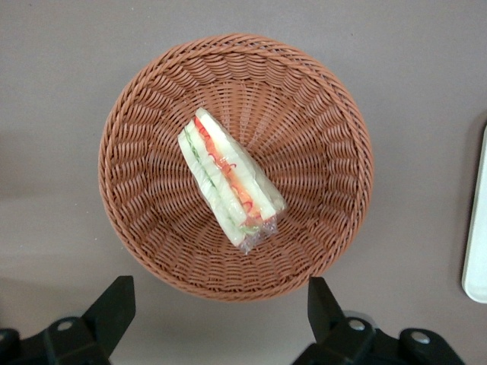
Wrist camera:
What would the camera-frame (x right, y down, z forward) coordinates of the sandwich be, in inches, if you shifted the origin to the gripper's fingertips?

(-0.1, -2.3, 4.1)

